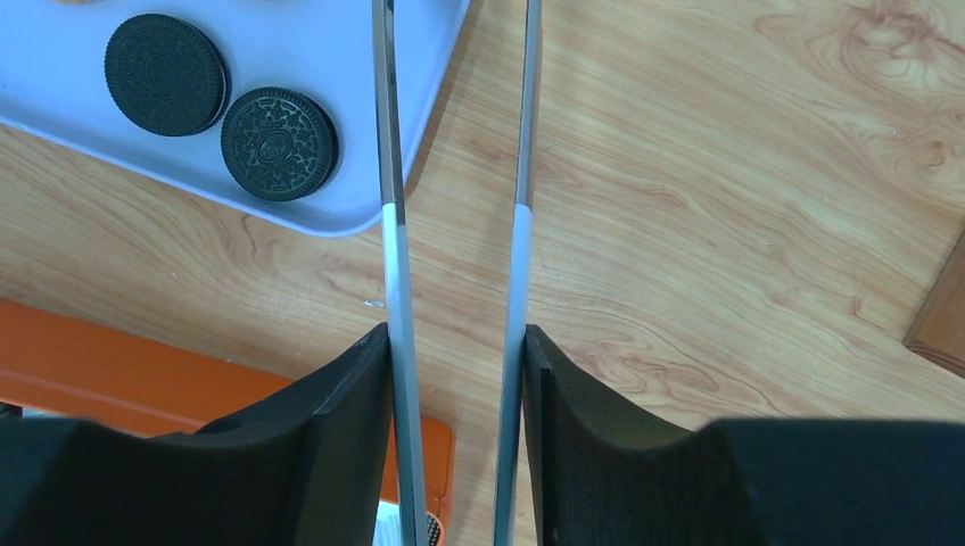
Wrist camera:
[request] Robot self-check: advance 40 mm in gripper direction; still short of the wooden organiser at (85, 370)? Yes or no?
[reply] No
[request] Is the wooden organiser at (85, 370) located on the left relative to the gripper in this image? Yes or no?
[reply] Yes
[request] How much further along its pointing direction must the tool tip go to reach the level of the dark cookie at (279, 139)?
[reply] 89 mm
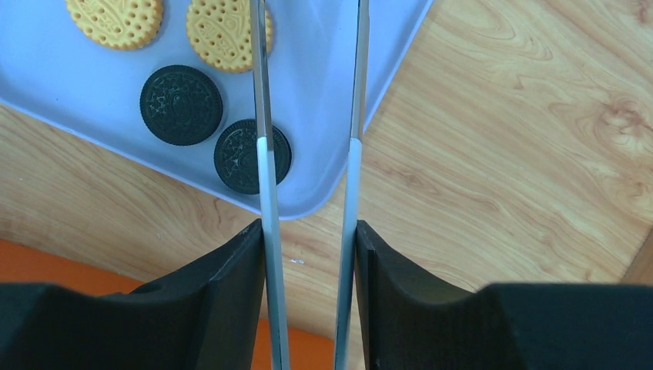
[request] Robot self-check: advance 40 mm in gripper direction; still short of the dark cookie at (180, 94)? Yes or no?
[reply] Yes
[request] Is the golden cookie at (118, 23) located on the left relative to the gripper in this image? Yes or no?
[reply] Yes
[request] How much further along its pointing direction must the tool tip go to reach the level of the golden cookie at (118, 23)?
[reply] 100 mm
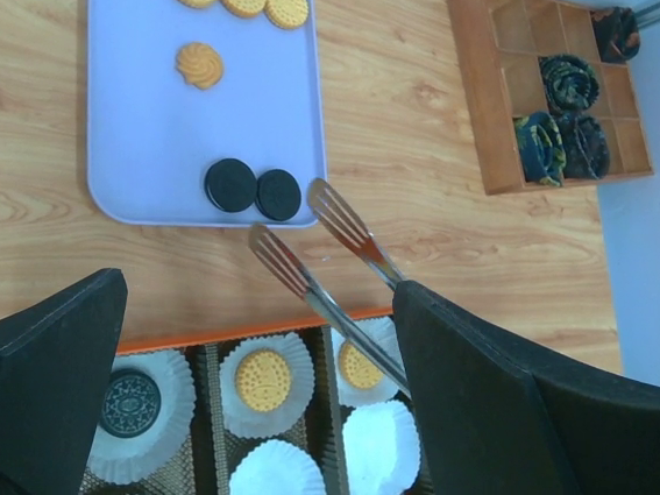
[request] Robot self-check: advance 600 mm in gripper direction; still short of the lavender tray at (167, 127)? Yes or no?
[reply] No
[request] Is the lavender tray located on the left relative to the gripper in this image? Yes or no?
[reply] Yes
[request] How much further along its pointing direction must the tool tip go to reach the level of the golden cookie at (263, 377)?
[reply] 83 mm
